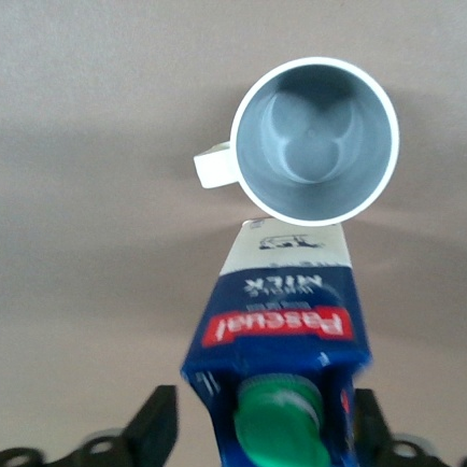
How far away from the viewer does the cup at (312, 150) sit (millimetres)? Number only.

296

Q: in the tool frame, how should the end effector translate to align with the cup at (312, 150) (millimetres)? Number only. Use signs: + is left and down.

[-26, -130]

By how much, and which way, is the green cap at (279, 416) off to the side of the gripper (millimetres)? Number only. Count left as positive.

-7

